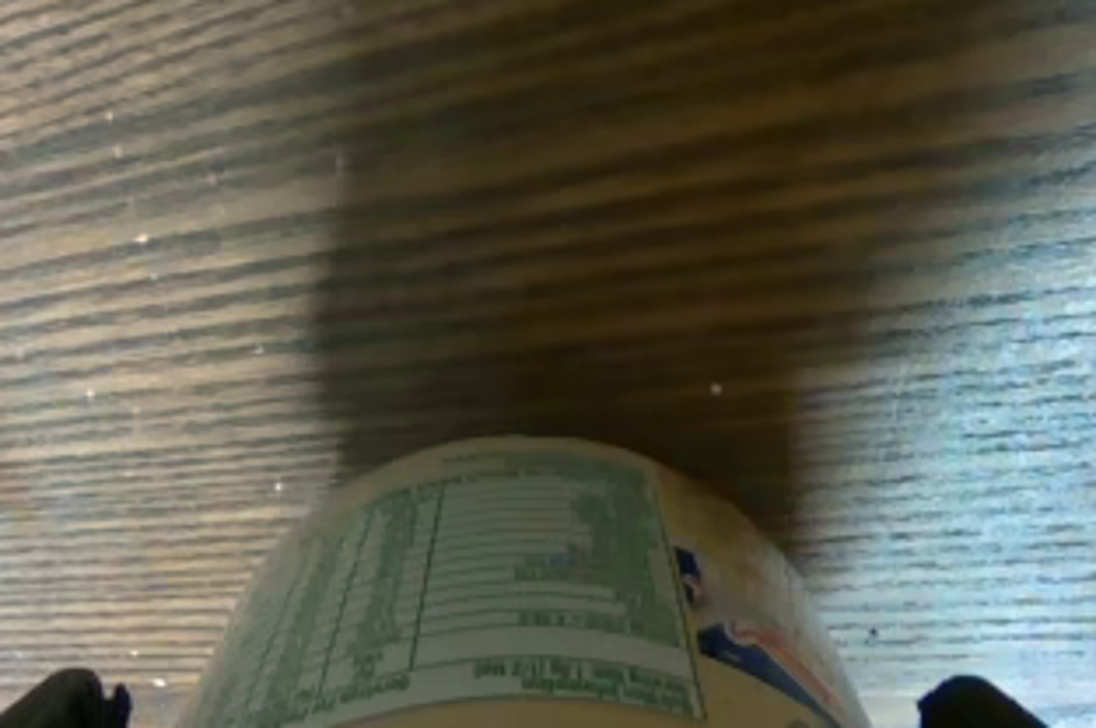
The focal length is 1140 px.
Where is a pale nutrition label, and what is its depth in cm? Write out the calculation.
Position in the image: (484, 586)
Edge pixels: (228, 649), (672, 570)
Size in pixels = sqrt((672 - 228)^2 + (649 - 570)^2) = 451 px
Physical size: about 3.7 cm
Depth = focal length * physical size / size in pixels = 1140 * 3.7 / 451 = 9.4 cm
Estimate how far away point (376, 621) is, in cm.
8.5
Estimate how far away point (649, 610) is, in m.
0.086
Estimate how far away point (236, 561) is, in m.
0.158
